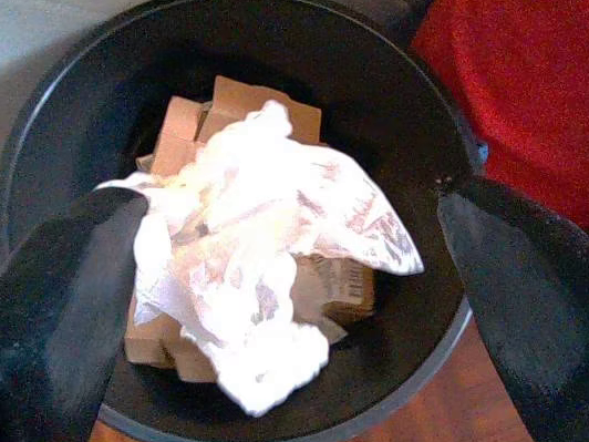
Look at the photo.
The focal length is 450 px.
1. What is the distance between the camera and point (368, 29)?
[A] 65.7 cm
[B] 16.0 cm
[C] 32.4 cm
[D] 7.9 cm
C
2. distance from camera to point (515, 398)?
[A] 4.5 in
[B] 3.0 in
B
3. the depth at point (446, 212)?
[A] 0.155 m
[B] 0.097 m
B
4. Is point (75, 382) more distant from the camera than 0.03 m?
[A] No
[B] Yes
B
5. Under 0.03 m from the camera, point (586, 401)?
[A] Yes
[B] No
B
